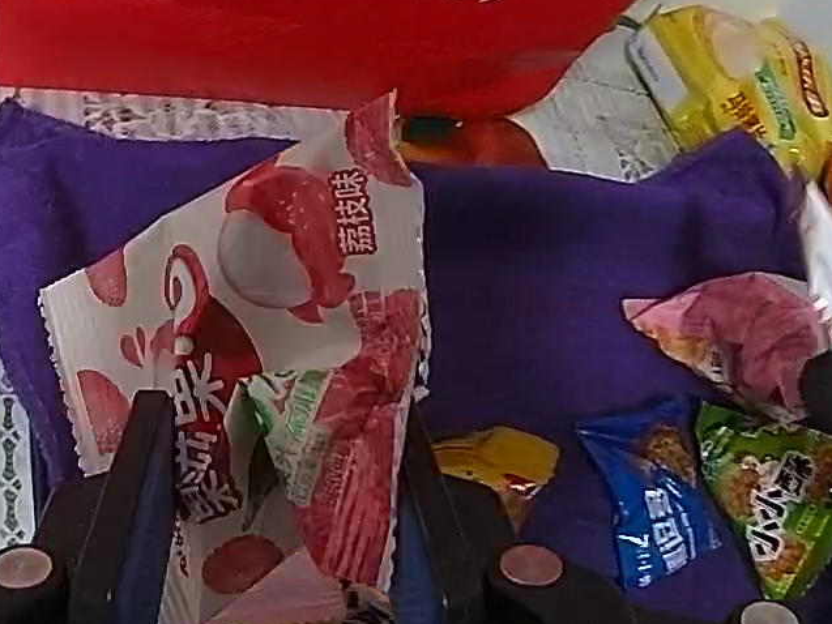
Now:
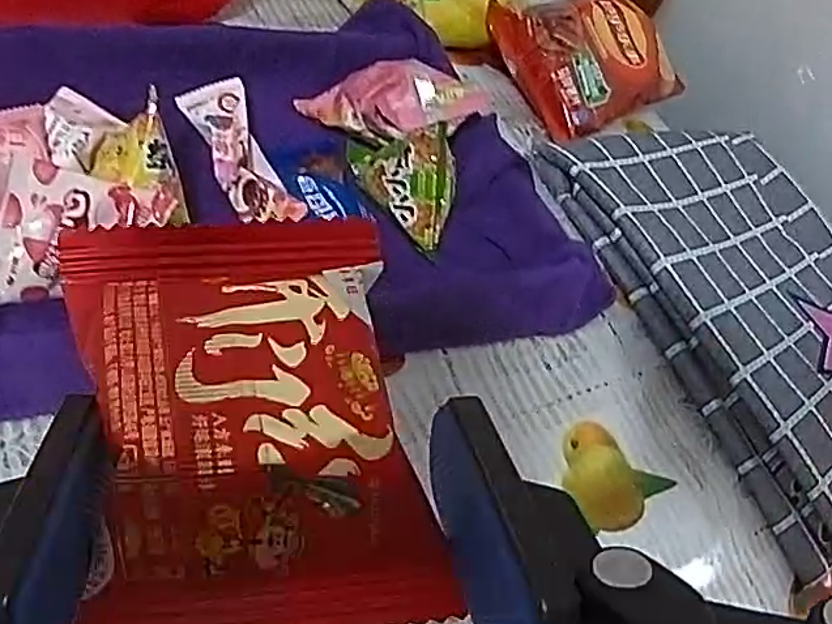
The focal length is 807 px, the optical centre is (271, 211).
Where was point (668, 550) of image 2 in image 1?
out of view
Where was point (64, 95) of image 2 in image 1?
hidden
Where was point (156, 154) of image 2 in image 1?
hidden
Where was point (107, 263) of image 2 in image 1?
moved
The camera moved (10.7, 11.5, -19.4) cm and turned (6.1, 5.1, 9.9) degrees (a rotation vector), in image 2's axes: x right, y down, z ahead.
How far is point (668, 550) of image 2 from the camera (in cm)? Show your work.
In image 1: out of view, so can't triangulate
Estimated depth ≈ 35.0 cm
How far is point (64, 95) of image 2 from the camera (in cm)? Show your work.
In image 1: hidden, so can't triangulate
Estimated depth ≈ 43.3 cm
